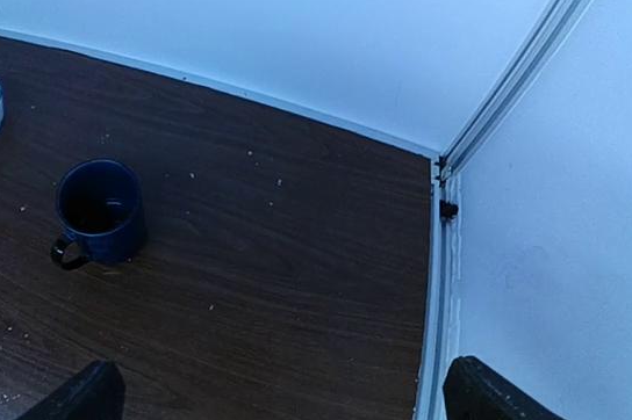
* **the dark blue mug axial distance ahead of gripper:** 311 millimetres
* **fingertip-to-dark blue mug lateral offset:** left 207 millimetres
